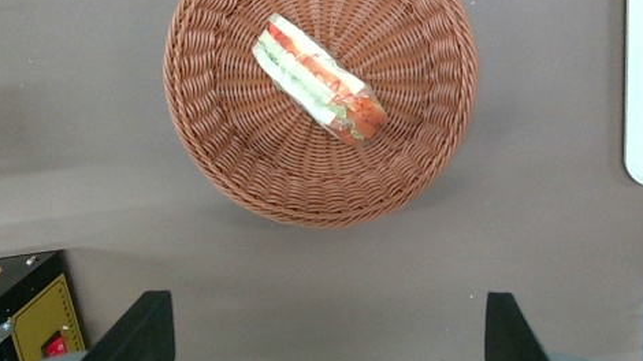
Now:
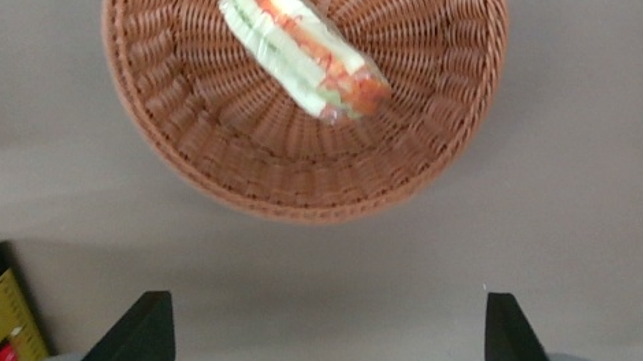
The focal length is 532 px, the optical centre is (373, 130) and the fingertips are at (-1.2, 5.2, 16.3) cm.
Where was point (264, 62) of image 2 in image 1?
[288, 88]
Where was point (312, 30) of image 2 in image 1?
[325, 64]
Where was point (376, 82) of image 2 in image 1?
[374, 105]
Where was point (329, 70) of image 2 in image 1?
[337, 91]
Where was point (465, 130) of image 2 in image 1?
[447, 149]
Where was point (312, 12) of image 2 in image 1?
[325, 52]
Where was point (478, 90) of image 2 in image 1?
[455, 116]
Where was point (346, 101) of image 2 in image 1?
[351, 117]
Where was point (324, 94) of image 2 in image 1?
[333, 109]
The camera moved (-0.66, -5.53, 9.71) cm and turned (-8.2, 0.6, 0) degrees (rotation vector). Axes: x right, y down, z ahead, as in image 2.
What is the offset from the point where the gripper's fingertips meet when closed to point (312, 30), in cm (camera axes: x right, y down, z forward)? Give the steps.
Same point in image 1: (325, 64)
Lens distortion: small
Corrected for the turn = (325, 64) rotated by (8.2, -0.6, 0) degrees = (318, -15)
Parallax in y = -15 - 30 = -45 px
Pixels from centre = -15 - 130 = -145 px
Depth = (focal length · move down - pixels from centre · move ahead) / parallax = (532 · (-5.53) - (-145) · 9.71) / (-45) = (-2941.96 - (-1407.95)) / (-45) = -1534.01 / (-45) = 34.1 cm
Right of the camera = (x - centre x) · depth / focal length = (312 - 373) · 34.1 / 532 = -3.9 cm
Down from the camera = (y - centre y) · depth / focal length = (30 - 130) · 34.1 / 532 = -6.4 cm
Offset = (right, down, depth) - fingertips = (-3.9, -6.4, 34.1) - (-1.2, 5.2, 16.3) = (-2.7, -11.6, 17.8) cm
Between the fingers? no
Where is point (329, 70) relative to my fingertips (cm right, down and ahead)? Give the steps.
Same point in image 1: (337, 91)
Lens distortion: small
Corrected for the turn = (337, 91) rotated by (8.2, -0.6, 0) degrees = (331, 13)
Parallax in y = 13 - 70 = -57 px
Pixels from centre = 13 - 130 = -117 px
Depth = (focal length · move down - pixels from centre · move ahead) / parallax = (532 · (-5.53) - (-117) · 9.71) / (-57) = (-2941.96 - (-1136.07)) / (-57) = -1805.89 / (-57) = 31.7 cm
Right of the camera = (x - centre x) · depth / focal length = (329 - 373) · 31.7 / 532 = -2.6 cm
Down from the camera = (y - centre y) · depth / focal length = (70 - 130) · 31.7 / 532 = -3.6 cm
Offset = (right, down, depth) - fingertips = (-2.6, -3.6, 31.7) - (-1.2, 5.2, 16.3) = (-1.4, -8.8, 15.4) cm
Between the fingers? no
